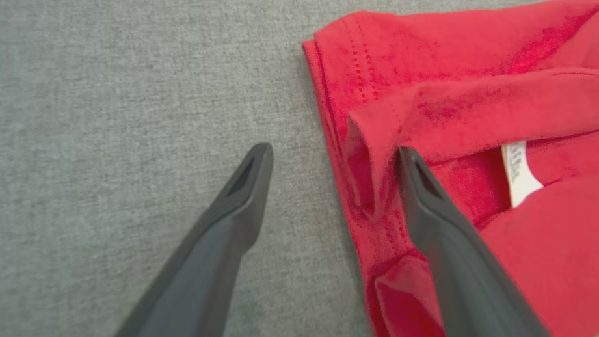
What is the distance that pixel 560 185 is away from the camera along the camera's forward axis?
124mm

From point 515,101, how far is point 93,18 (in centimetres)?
16.2

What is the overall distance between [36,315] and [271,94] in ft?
0.32

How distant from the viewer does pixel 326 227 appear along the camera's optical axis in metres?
0.11

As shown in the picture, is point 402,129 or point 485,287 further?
point 402,129

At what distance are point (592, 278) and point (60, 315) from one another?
18.2 cm

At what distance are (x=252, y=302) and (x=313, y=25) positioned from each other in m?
0.11

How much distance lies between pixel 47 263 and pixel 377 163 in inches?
4.01

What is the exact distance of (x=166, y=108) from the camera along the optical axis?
0.11 meters

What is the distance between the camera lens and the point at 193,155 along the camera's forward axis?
0.11 meters

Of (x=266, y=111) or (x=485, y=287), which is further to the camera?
(x=266, y=111)

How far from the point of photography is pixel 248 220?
0.09 meters

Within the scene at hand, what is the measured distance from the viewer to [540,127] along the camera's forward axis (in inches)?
4.54

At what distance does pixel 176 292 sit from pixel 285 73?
0.09m

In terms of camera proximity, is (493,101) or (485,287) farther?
(493,101)

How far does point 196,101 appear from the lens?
0.12m

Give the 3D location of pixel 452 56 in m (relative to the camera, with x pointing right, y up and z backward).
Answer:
(0.061, 0.044, -0.118)

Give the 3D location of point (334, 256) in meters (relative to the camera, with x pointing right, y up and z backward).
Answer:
(0.012, -0.030, -0.111)

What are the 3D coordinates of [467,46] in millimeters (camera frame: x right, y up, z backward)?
(68, 49, -119)

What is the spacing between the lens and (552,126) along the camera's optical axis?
0.384ft

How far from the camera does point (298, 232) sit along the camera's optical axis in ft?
0.36
